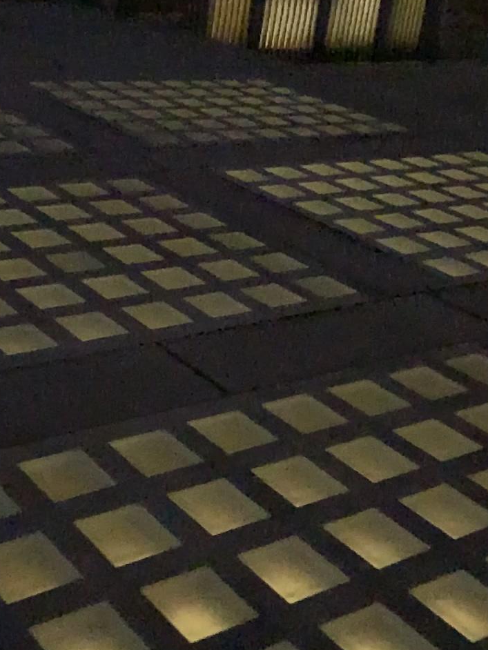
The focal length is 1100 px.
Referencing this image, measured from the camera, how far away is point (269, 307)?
3.92 meters

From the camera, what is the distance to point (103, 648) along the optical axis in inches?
86.0

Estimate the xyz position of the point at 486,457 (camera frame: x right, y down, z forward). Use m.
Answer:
(0.67, 0.36, 3.17)

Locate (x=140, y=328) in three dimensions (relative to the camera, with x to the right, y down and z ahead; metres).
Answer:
(-0.34, 0.01, 3.58)

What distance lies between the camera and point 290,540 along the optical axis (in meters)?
2.63

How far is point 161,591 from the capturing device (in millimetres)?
2377

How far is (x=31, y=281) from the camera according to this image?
150 inches

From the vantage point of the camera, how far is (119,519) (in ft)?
8.51

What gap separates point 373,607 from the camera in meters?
2.45

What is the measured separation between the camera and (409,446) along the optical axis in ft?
10.3

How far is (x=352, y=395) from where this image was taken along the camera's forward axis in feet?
11.1
